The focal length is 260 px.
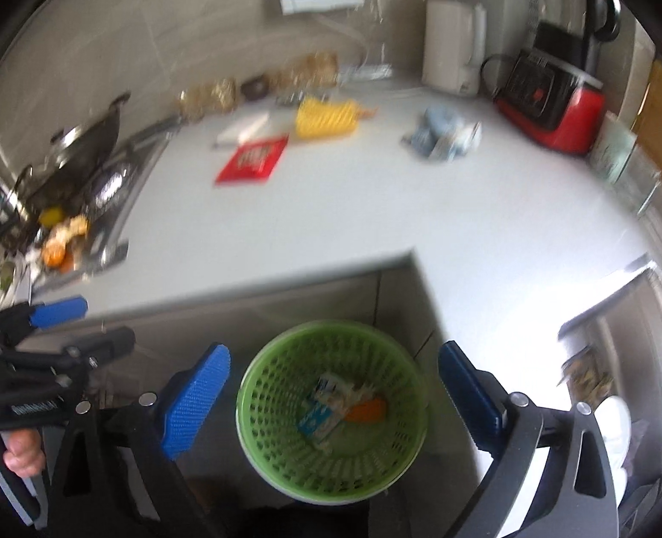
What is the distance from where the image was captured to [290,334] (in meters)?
0.38

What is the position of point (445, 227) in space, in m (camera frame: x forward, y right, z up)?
(0.262, 0.123, 0.045)

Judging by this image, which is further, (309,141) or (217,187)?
(309,141)

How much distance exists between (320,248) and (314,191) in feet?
0.30

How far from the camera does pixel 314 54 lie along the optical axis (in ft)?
1.59

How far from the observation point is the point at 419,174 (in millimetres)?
314

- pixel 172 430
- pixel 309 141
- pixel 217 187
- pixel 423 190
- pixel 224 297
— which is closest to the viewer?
pixel 172 430

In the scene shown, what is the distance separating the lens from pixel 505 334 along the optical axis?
19.1cm

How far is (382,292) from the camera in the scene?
1.106 ft

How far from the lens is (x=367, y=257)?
0.25 m

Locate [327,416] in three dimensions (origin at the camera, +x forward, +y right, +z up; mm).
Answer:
(506, -7, -317)

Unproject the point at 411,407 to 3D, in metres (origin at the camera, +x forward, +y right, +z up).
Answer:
(0.339, 0.119, -0.206)

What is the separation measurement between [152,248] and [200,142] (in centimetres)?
28.3

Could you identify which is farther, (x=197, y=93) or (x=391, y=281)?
(x=197, y=93)

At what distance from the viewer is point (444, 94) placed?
0.48 meters

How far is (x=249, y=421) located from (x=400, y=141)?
0.48 metres

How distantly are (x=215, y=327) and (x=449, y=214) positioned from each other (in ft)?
1.13

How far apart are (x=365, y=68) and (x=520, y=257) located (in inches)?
24.82

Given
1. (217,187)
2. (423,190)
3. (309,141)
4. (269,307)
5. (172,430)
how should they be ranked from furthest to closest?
(309,141) → (217,187) → (269,307) → (423,190) → (172,430)

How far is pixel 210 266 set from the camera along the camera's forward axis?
0.886 feet

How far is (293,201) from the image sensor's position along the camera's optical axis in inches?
12.12

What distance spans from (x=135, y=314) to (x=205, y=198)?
0.19 metres

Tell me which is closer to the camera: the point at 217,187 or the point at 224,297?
the point at 224,297
